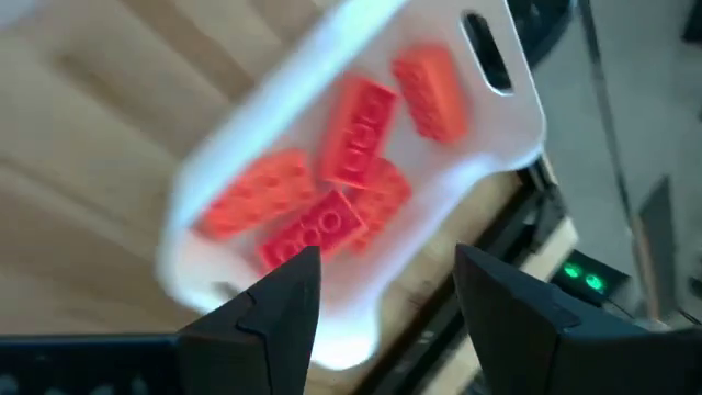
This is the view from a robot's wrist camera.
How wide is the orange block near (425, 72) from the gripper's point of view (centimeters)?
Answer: 3.6 cm.
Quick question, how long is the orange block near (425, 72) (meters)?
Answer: 0.067 m.
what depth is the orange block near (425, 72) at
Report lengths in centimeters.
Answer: 22.0 cm.
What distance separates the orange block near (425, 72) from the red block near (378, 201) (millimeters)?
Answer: 88 mm.
